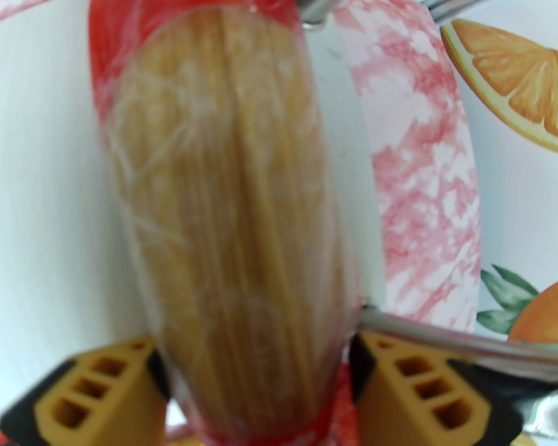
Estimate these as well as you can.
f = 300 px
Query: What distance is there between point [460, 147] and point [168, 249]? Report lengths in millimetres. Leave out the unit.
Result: 326
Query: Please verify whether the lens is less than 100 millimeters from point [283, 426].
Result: yes
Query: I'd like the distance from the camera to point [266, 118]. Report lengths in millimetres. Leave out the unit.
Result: 66
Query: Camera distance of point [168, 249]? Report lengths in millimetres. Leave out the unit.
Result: 65
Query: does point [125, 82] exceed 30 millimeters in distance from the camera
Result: yes
